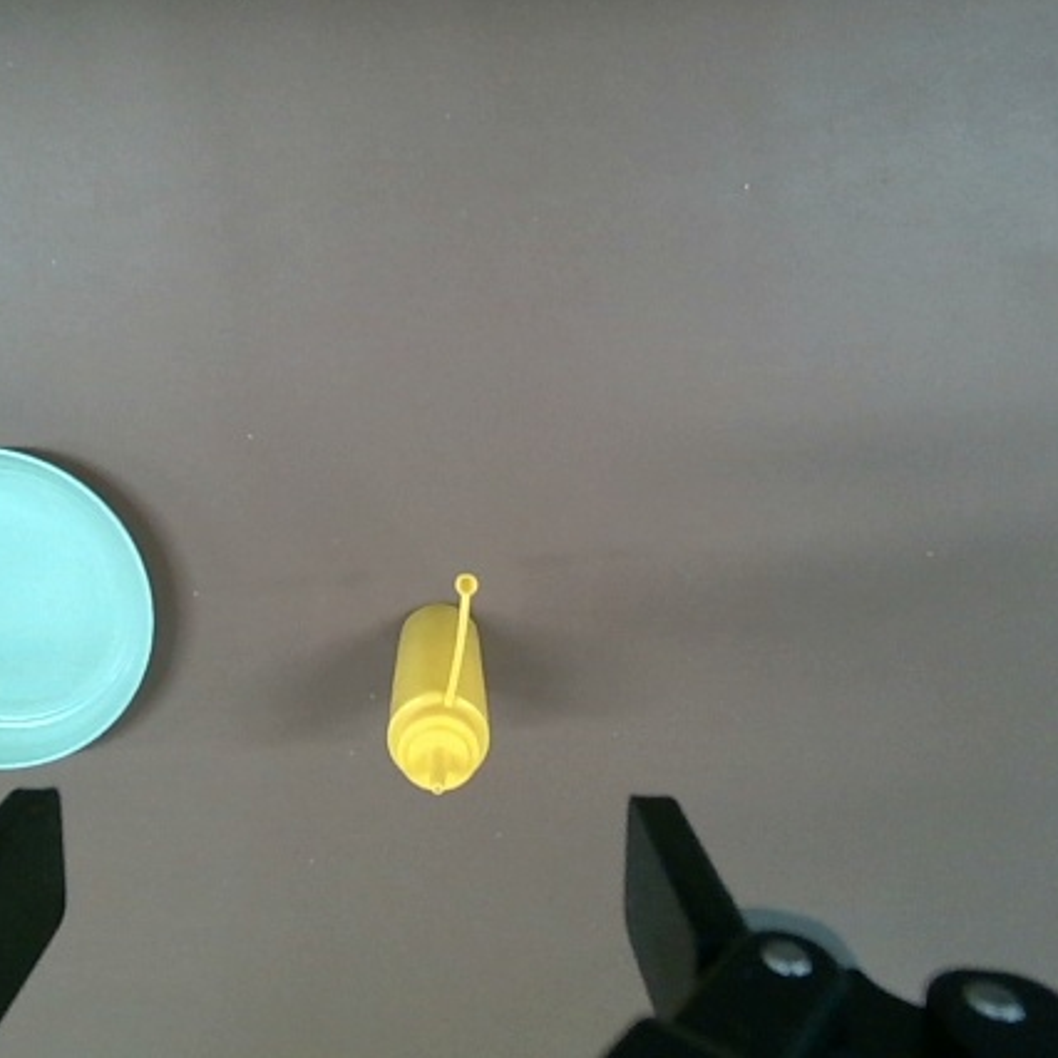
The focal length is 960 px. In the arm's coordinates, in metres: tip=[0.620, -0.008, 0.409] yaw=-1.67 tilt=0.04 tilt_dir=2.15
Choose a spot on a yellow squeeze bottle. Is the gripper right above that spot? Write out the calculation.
Yellow squeeze bottle: at (440, 736)
Going straight down, the gripper lands at: (410, 471)
Gap right in the picture ~ 0.016 m
Gap up in the picture ~ -0.102 m
Picture right, in the arm's axes = (cos(yaw), sin(yaw)) = (cos(-1.67), sin(-1.67)) = (-0.099, -0.995)
Picture up, in the arm's axes = (-sin(yaw), cos(yaw)) = (0.995, -0.099)
Move = gap right * picture right + gap up * picture up = 0.016 * (-0.099, -0.995) + (-0.102) * (0.995, -0.099) = (-0.103, -0.006) m
New position = tip + move = (0.620, -0.008) + (-0.103, -0.006) = (0.517, -0.014) m
Length of the move = sqrt((-0.103)**2 + (-0.006)**2) = 0.103 m
Lined up (within 0.02 m)? 0.103 >= 0.02, so no
